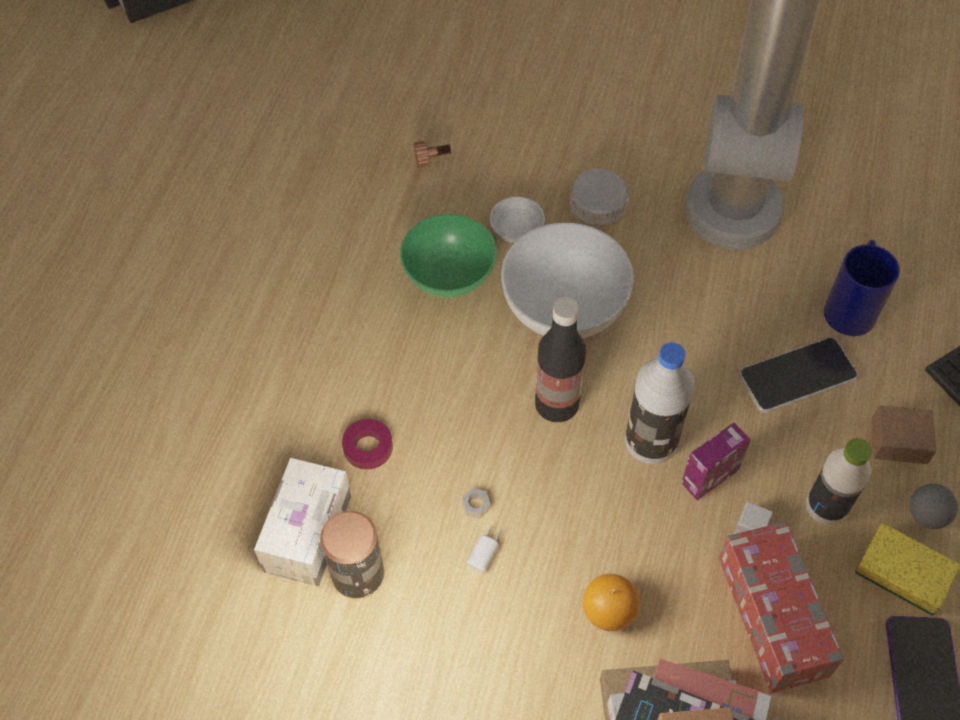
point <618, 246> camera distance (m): 1.7
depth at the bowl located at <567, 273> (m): 1.7
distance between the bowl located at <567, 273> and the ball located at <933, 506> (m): 0.6
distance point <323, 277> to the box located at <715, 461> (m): 0.6
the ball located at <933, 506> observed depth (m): 1.5
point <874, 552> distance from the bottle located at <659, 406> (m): 0.3
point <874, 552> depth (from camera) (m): 1.5
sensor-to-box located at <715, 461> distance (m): 1.5
